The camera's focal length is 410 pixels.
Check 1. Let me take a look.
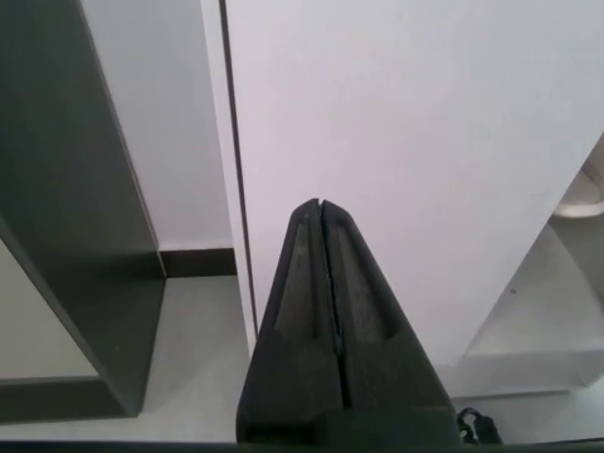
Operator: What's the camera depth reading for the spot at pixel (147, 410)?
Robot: 67.9 cm
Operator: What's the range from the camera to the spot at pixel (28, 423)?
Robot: 64.5 cm
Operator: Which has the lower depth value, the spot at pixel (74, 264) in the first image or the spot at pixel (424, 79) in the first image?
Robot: the spot at pixel (424, 79) in the first image
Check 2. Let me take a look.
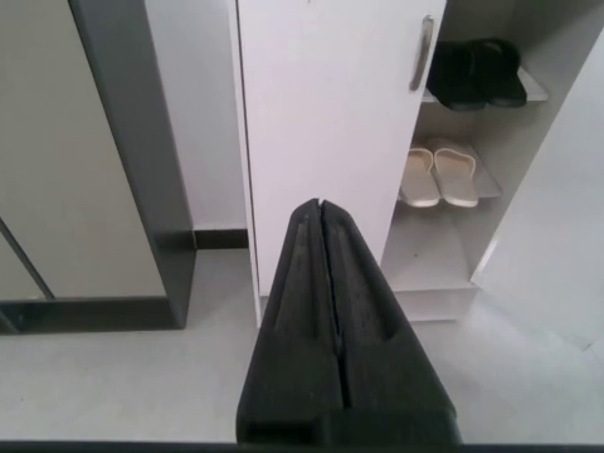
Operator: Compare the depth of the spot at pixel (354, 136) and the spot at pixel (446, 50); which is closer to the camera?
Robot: the spot at pixel (354, 136)
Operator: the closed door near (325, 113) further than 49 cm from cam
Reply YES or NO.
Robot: YES
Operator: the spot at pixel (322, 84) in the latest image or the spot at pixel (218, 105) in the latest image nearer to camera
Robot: the spot at pixel (322, 84) in the latest image
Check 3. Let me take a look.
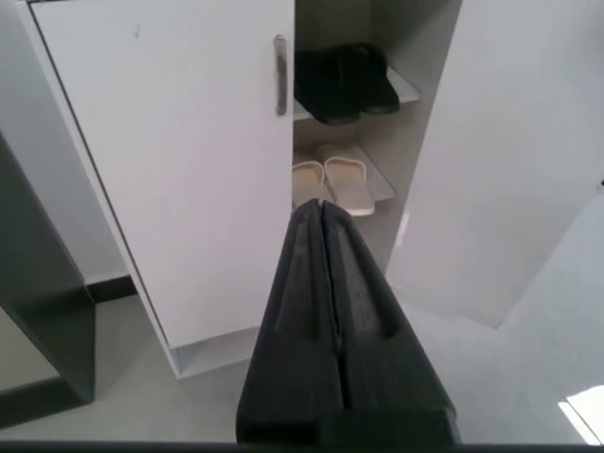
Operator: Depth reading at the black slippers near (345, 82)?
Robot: 72.8 cm
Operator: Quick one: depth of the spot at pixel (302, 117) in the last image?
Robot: 68.9 cm
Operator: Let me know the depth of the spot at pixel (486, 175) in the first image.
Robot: 34.5 cm
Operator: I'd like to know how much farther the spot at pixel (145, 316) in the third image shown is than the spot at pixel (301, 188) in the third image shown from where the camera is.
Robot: 22.5 cm
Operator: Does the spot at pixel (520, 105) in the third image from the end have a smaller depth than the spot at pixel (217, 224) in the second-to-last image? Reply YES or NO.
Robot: YES
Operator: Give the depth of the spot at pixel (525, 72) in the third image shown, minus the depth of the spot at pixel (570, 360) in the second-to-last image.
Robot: -48.7 cm
